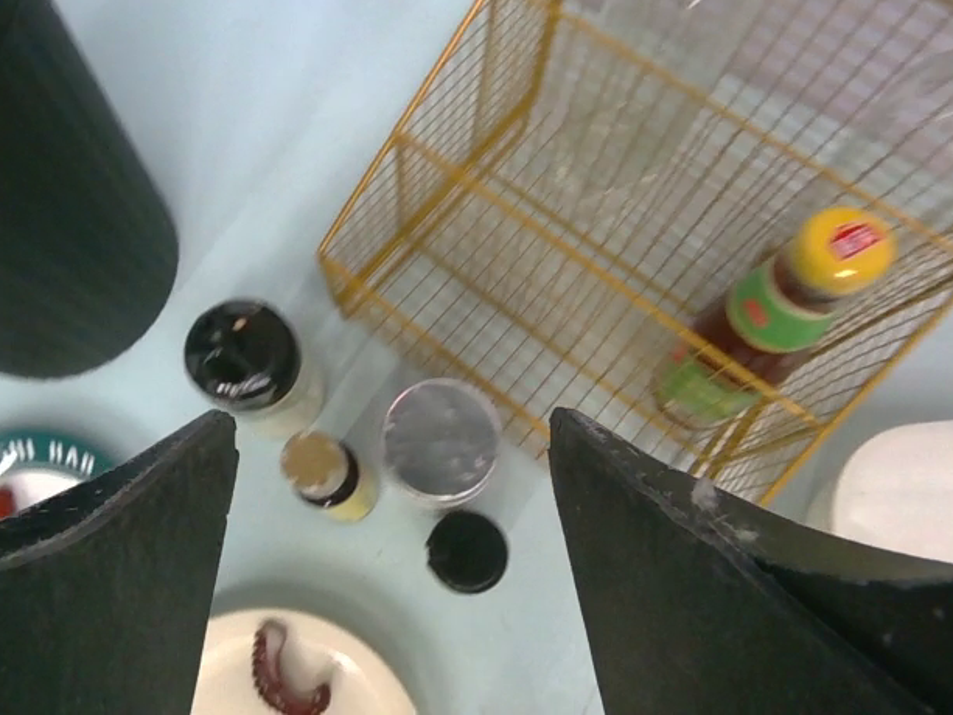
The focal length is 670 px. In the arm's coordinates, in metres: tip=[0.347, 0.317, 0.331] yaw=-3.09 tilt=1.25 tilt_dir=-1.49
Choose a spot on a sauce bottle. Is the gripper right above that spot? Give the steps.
Sauce bottle: pixel (765, 322)
Spot straight below the gripper: (425, 539)
Error right in the image ≈ 0.153 m
Error up in the image ≈ 0.076 m
Image right, in the arm's axes = (cos(yaw), sin(yaw)) = (cos(-3.09), sin(-3.09)) = (-0.999, -0.052)
Image up, in the arm's axes = (-sin(yaw), cos(yaw)) = (0.052, -0.999)
Move = error right × image right + error up × image up = 0.153 × (-0.999, -0.052) + 0.076 × (0.052, -0.999) = (-0.149, -0.084) m
Goal = tip + move = (0.347, 0.317) + (-0.149, -0.084) = (0.198, 0.233) m
Distance to move = √((-0.149)² + (-0.084)²) = 0.171 m
Lined up (within 0.02 m)? 0.171 ≥ 0.02, so no
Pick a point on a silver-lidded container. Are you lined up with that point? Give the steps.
Silver-lidded container: pixel (440, 420)
Spot straight below the gripper: (425, 539)
Error right in the image ≈ 0.011 m
Error up in the image ≈ 0.041 m
Image right, in the arm's axes = (cos(yaw), sin(yaw)) = (cos(-3.09), sin(-3.09)) = (-0.999, -0.052)
Image up, in the arm's axes = (-sin(yaw), cos(yaw)) = (0.052, -0.999)
Move = error right × image right + error up × image up = 0.011 × (-0.999, -0.052) + 0.041 × (0.052, -0.999) = (-0.009, -0.042) m
Goal = tip + move = (0.347, 0.317) + (-0.009, -0.042) = (0.338, 0.275) m
Distance to move = √((-0.009)² + (-0.042)²) = 0.043 m
Lined up (within 0.02 m)? 0.043 ≥ 0.02, so no
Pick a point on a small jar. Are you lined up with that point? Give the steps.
Small jar: pixel (249, 369)
Spot straight below the gripper: (425, 539)
Error right in the image ≈ -0.091 m
Error up in the image ≈ 0.080 m
Image right, in the arm's axes = (cos(yaw), sin(yaw)) = (cos(-3.09), sin(-3.09)) = (-0.999, -0.052)
Image up, in the arm's axes = (-sin(yaw), cos(yaw)) = (0.052, -0.999)
Move = error right × image right + error up × image up = -0.091 × (-0.999, -0.052) + 0.080 × (0.052, -0.999) = (0.095, -0.075) m
Goal = tip + move = (0.347, 0.317) + (0.095, -0.075) = (0.442, 0.242) m
Distance to move = √(0.095² + (-0.075)²) = 0.121 m
Lined up (within 0.02 m)? 0.121 ≥ 0.02, so no
